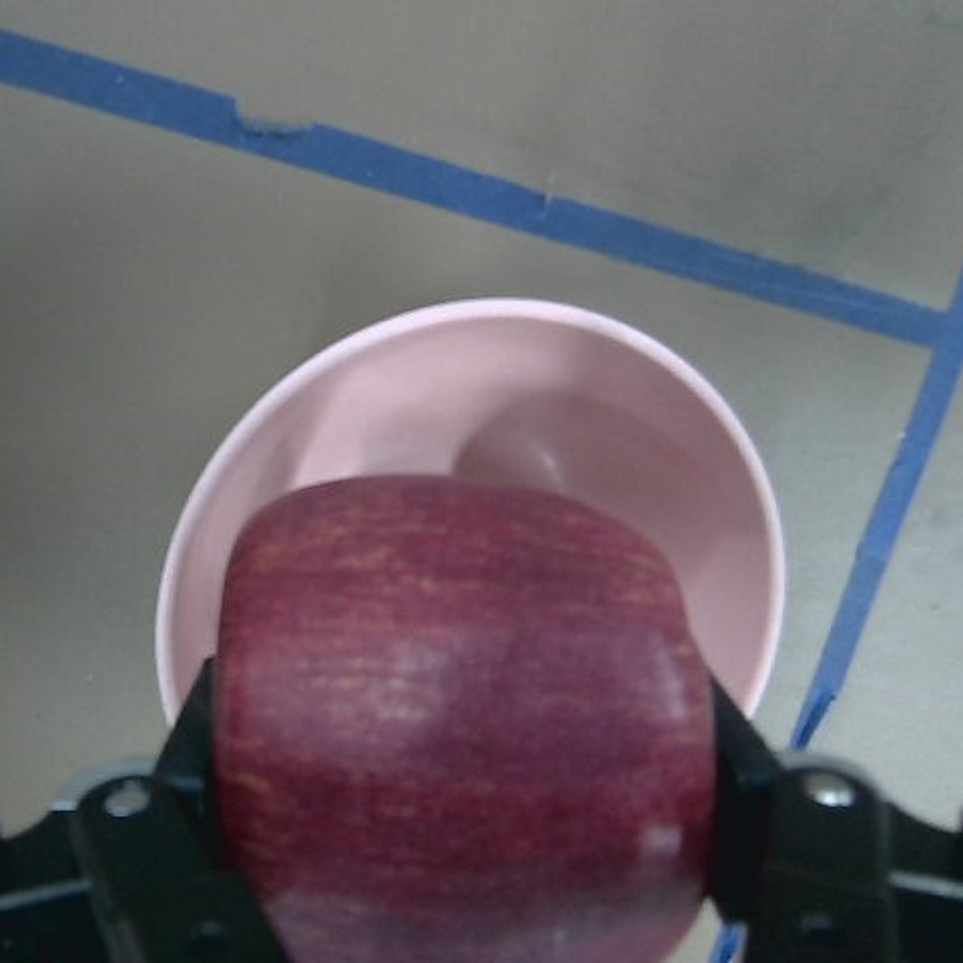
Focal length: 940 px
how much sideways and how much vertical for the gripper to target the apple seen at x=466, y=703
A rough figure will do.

right 0 mm, up 17 mm

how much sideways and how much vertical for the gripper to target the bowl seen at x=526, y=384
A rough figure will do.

right 21 mm, up 47 mm

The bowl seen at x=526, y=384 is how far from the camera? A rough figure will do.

221 mm

